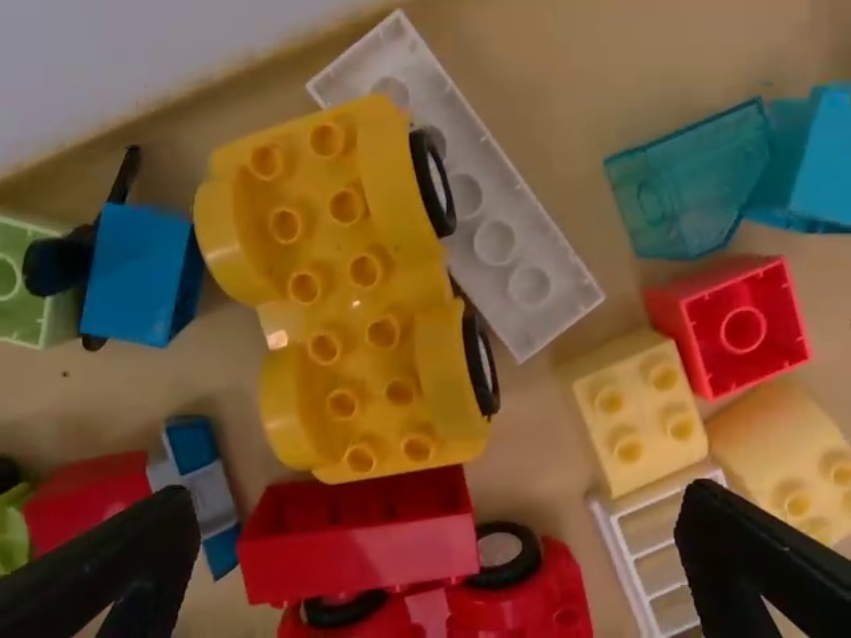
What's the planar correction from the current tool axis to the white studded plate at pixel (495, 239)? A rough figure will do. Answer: right by 0.02 m and up by 0.03 m
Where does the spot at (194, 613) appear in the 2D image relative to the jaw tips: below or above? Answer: below
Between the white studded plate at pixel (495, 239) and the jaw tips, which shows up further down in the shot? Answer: the jaw tips
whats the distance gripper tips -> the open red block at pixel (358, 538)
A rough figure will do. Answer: 0.06 m
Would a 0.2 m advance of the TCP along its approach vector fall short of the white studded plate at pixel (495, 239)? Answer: no
